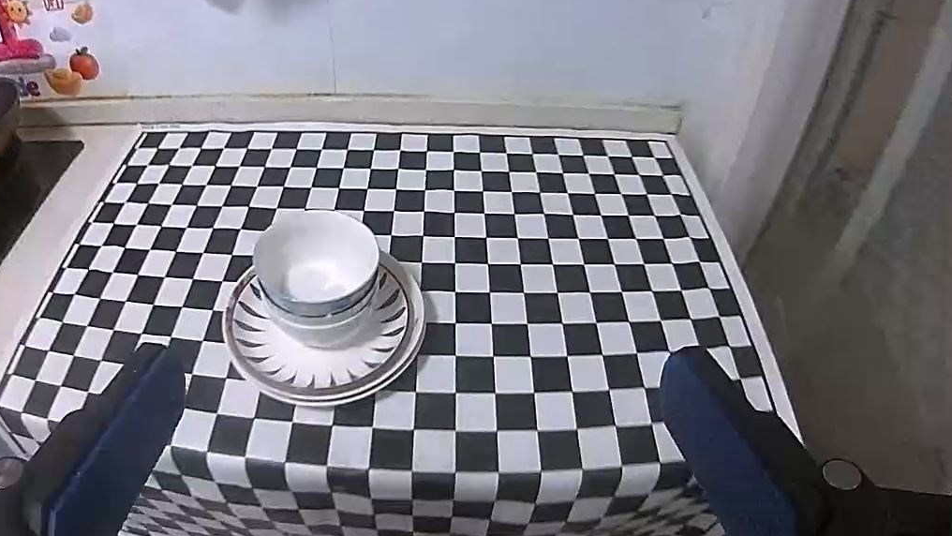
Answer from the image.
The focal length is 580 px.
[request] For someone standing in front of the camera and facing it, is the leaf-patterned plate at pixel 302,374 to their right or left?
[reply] right
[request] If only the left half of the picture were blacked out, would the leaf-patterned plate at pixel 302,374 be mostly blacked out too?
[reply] yes
